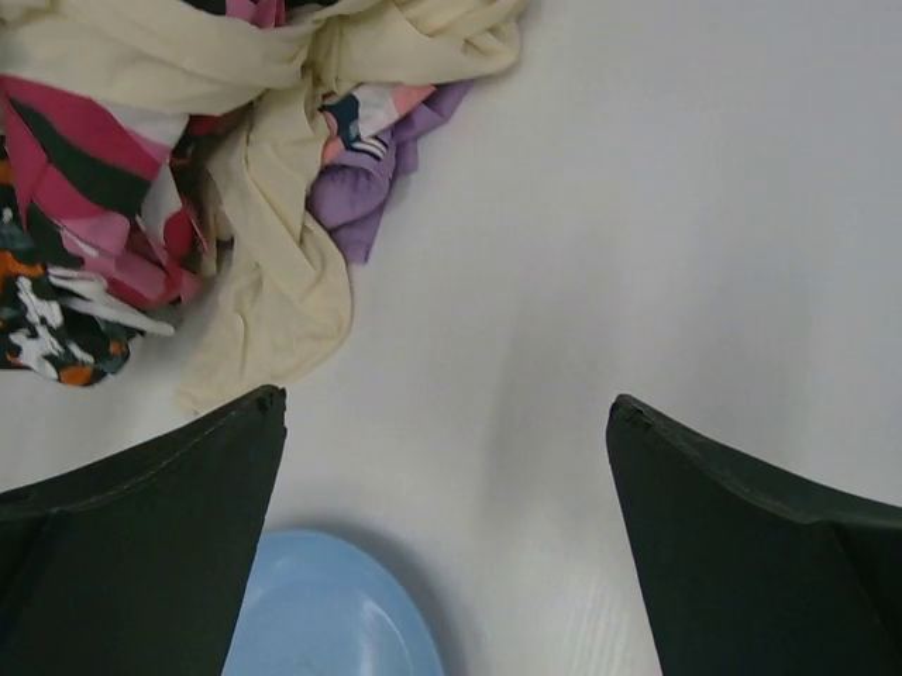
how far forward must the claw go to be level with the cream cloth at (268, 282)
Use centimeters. 21.7
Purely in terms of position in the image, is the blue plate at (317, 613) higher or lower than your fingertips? lower
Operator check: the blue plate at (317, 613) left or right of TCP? left
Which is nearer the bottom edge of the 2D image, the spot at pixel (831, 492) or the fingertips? the spot at pixel (831, 492)
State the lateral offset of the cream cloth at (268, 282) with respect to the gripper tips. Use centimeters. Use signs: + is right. -13.8
